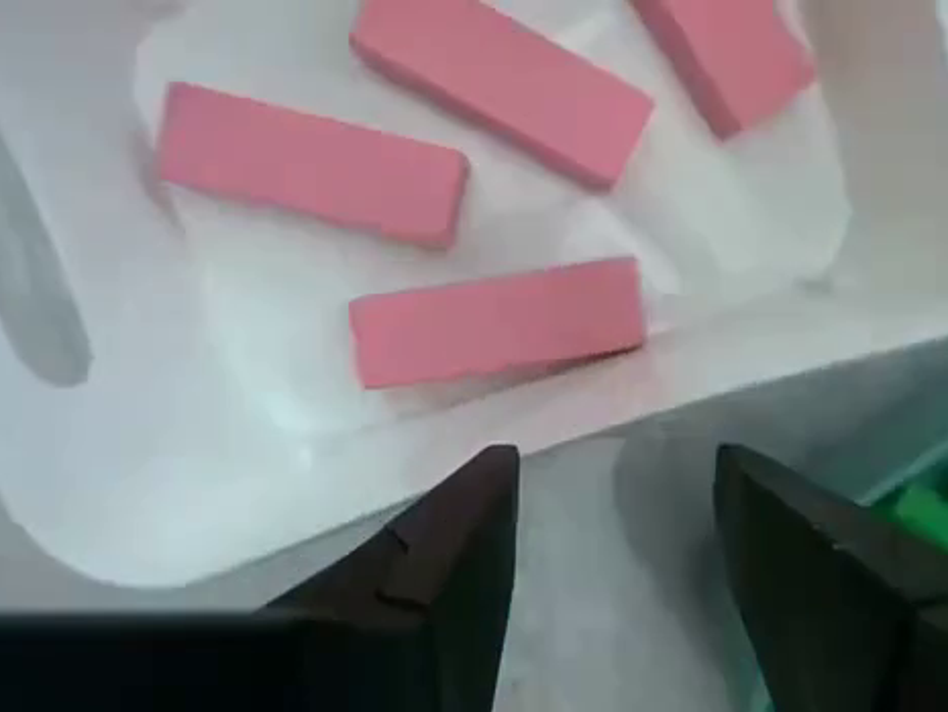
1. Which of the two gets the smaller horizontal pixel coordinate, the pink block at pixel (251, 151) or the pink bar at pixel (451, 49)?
the pink block
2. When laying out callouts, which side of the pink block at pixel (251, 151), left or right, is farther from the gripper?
left
